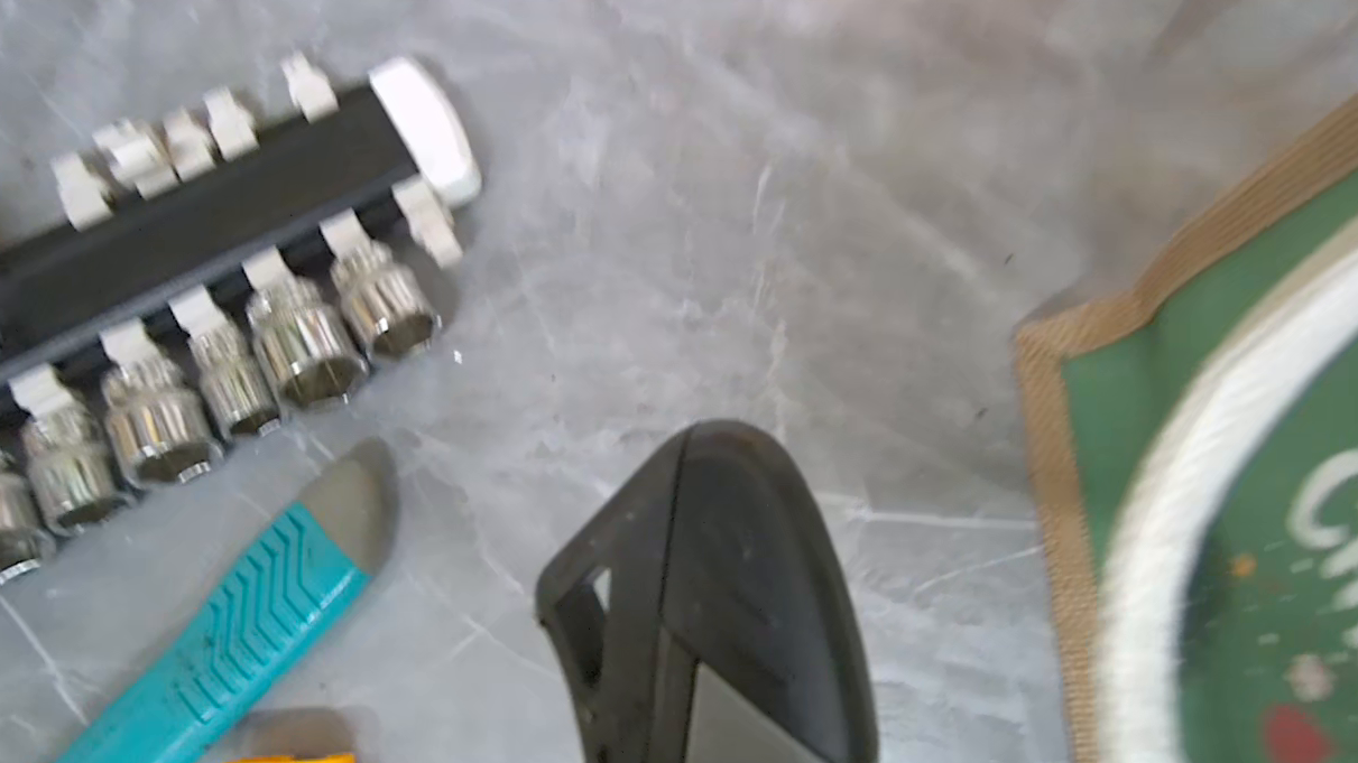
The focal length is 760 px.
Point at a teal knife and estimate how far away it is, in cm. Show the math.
Location: (307, 566)
Endpoints: (125, 692), (195, 760)
Span in pixels = √((195 − 125)² + (760 − 692)²) = 98 px
Actual span ≈ 2.7 cm
Distance from the camera = focal length × actual span / span in pixels = 760 × 2.7 / 98 = 20.9 cm
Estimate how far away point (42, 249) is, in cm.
23.9
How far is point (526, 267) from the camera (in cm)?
26.9
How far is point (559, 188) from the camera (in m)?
0.279
